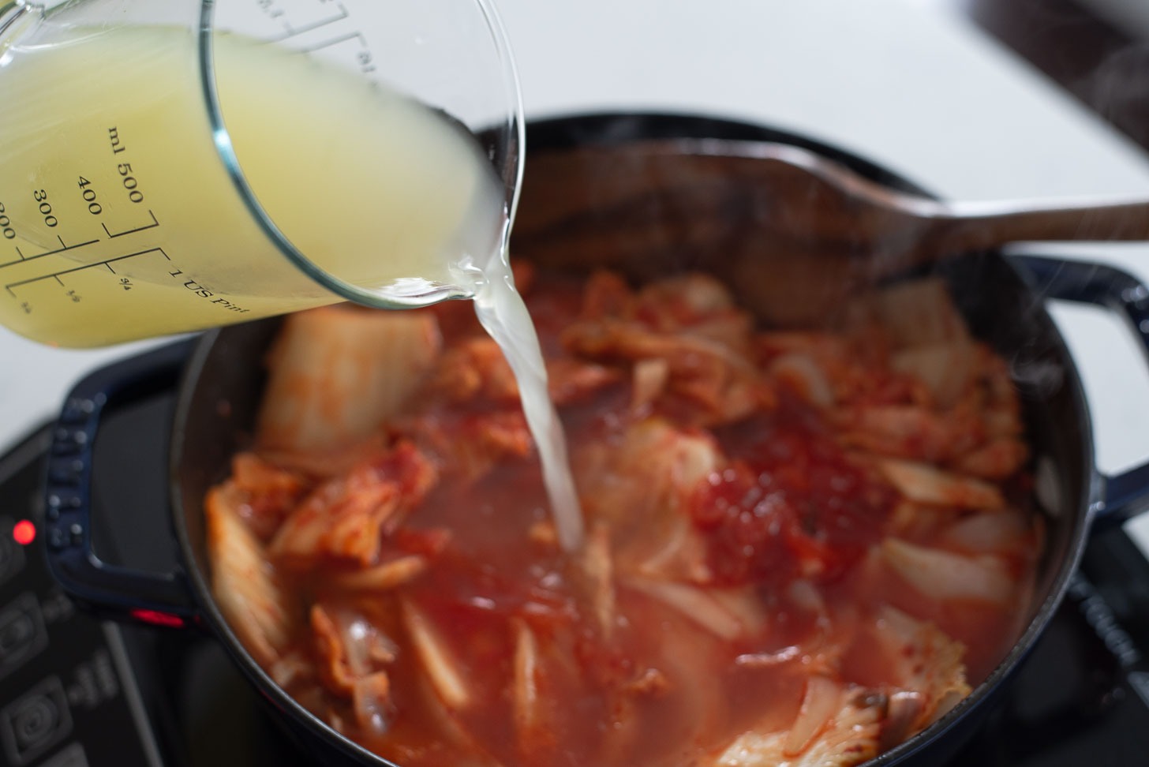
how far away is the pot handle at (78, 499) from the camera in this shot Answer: 42.6 cm.
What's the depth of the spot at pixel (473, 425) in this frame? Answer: 51.0 cm.
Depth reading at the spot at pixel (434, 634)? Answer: 46.0 cm.
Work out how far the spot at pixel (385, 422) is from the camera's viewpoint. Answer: 52.3 cm.
